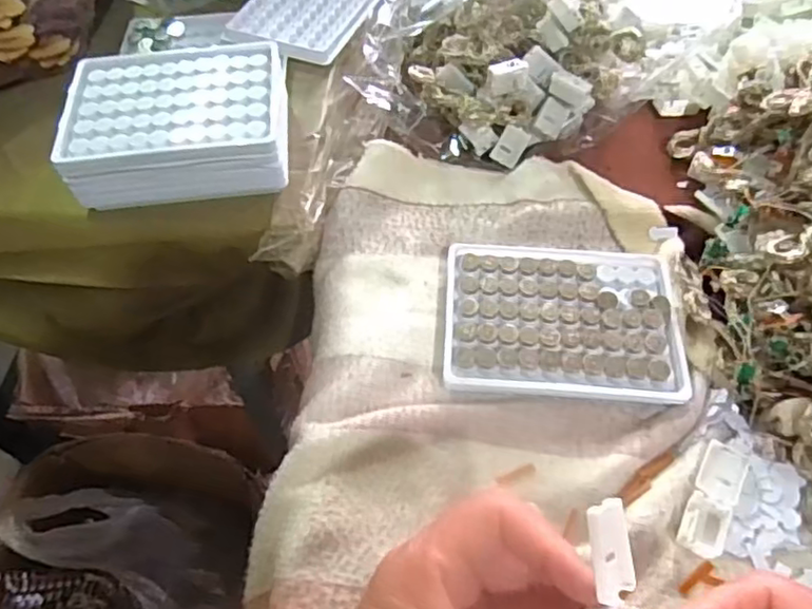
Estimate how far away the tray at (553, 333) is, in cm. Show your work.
Edges: (444, 315), (681, 332)
Physical span ~ 13.6 cm
Span in pixels = sqrt((681 - 444)**2 + (332 - 315)**2) = 238 px
Focal length ~ 670 px
Depth = focal length * physical span / span in pixels = 670 * 13.6 / 238 = 38.3 cm
